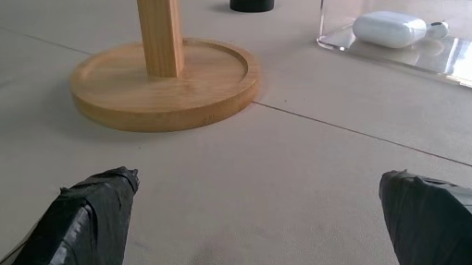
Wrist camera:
the white earbud case width across = 3.1 cm
max dimension of the white earbud case = 6.0 cm
the white earbud case distance to camera = 31.2 cm
